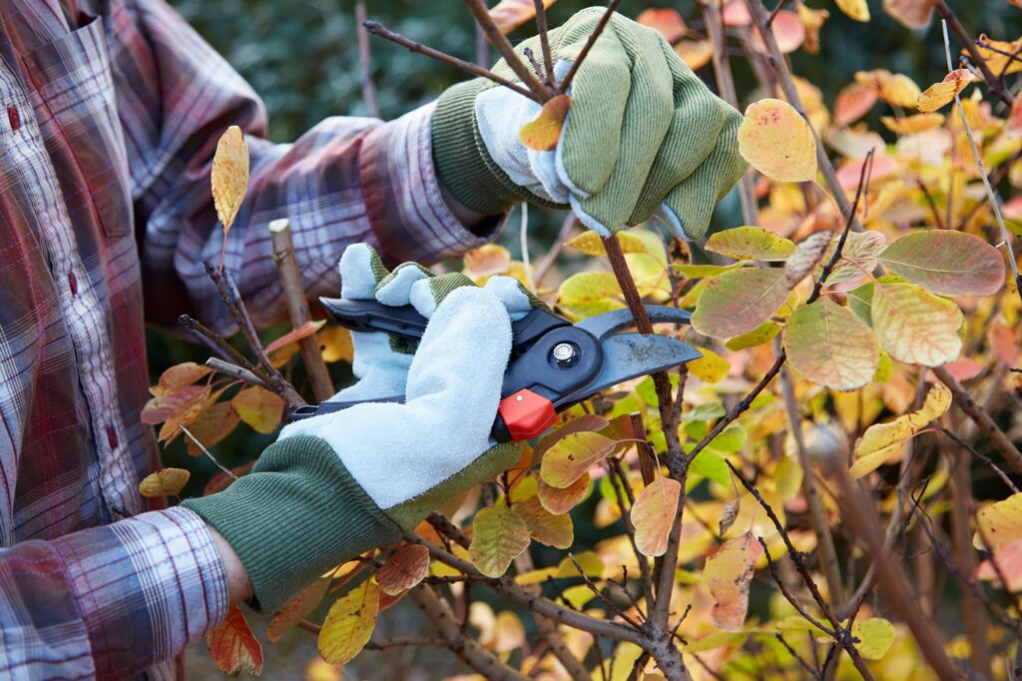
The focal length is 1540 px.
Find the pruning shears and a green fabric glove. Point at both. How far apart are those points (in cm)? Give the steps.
Pruning shears: at (536, 358), depth ~ 78.5 cm
Green fabric glove: at (379, 439), depth ~ 74.8 cm
Gap across the image ~ 8.6 cm
Depth gap = 78.5 - 74.8 = 3.7 cm
Straight-line distance = sqrt(gap across the image**2 + depth gap**2) = sqrt(8.6**2 + 3.7**2) = 9.4 cm
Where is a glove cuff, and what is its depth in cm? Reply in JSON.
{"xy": [295, 517], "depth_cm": 74.2}
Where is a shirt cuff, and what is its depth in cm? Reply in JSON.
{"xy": [145, 586], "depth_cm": 73.8}
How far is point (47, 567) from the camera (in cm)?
71.9
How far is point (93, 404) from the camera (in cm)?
88.0
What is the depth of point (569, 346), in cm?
78.0
